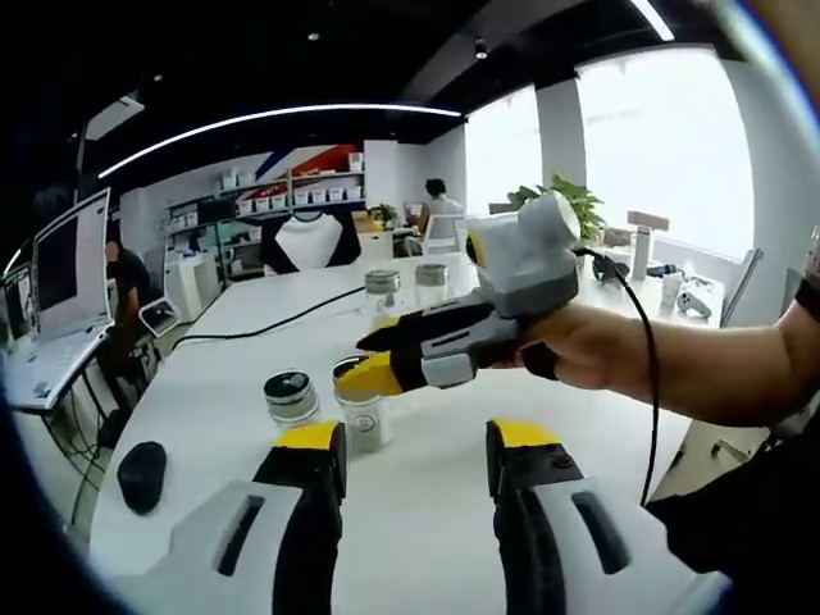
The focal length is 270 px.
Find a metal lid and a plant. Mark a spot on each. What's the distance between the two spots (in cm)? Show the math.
Metal lid: pixel (431, 274), depth ~ 42.7 cm
Plant: pixel (582, 199), depth ~ 79.6 cm
Difference in the image plane ~ 66.9 cm
Depth difference = 79.6 - 42.7 = 36.9 cm
Total distance = sqrt(difference in the image plane**2 + depth difference**2) = sqrt(66.9**2 + 36.9**2) = 76.4 cm
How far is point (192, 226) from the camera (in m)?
3.538
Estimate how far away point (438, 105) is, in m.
3.466
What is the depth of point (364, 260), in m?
2.919
